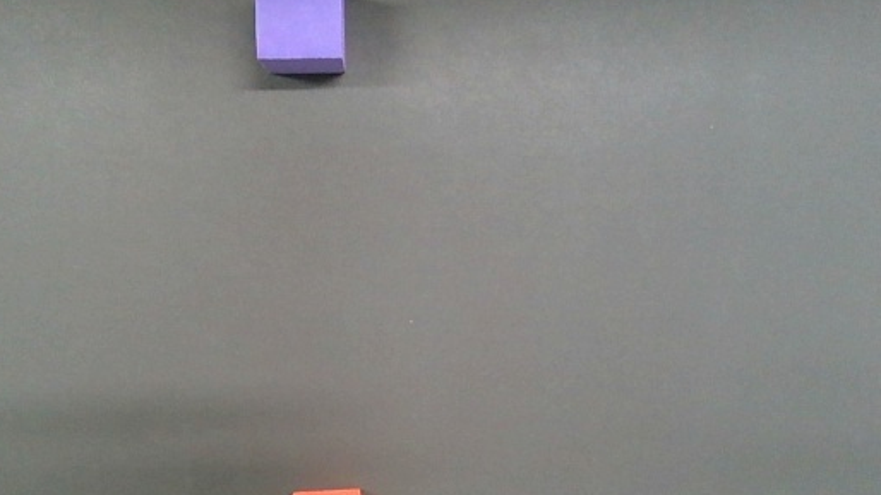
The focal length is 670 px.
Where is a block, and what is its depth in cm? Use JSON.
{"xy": [297, 2], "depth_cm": 48.4}
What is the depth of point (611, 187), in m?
0.549
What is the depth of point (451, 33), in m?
0.530
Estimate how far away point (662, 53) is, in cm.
53.3
